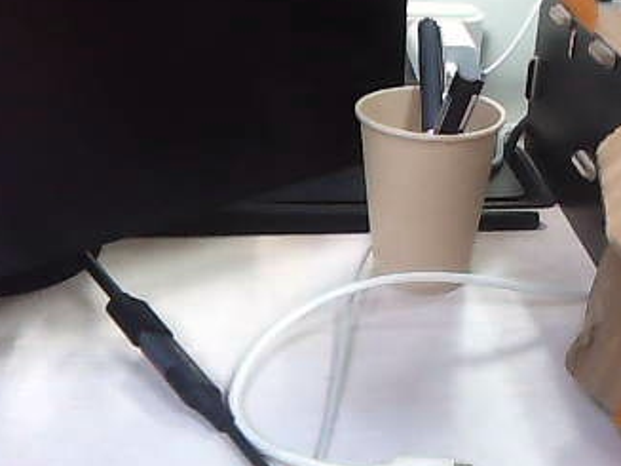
(1) Distance from the surface at x=323, y=444 to the surface at x=348, y=156 in millimeters? Use a full sentence.
Solution: The surface at x=348, y=156 and the surface at x=323, y=444 sit about 175 mm from each other.
(2) What's farther from the viewpoint: the surface at x=149, y=206 or the surface at x=109, y=453? Use a full sentence.
Solution: As for the surface at x=149, y=206 and the surface at x=109, y=453, the farther away is the surface at x=149, y=206.
(3) How far back from the lens is the surface at x=348, y=156 in millimeters? Use a full sentence.
Solution: Along the camera's viewing axis, the surface at x=348, y=156 is 468 mm out.
(4) For this image, determine the depth of the surface at x=323, y=444. Use millimeters. Use a full sentence.
Solution: The surface at x=323, y=444 sits 348 mm from the camera.
(5) Please tell me the depth of the surface at x=314, y=421 as seen from the camera. Use millimeters. Use a full sentence.
Solution: Relative to the camera, the surface at x=314, y=421 sits at a depth of 361 mm.
(6) For this image, determine the depth of the surface at x=373, y=284. Use millimeters. Use a full sentence.
Solution: The distance between the lens and the surface at x=373, y=284 is 426 mm.
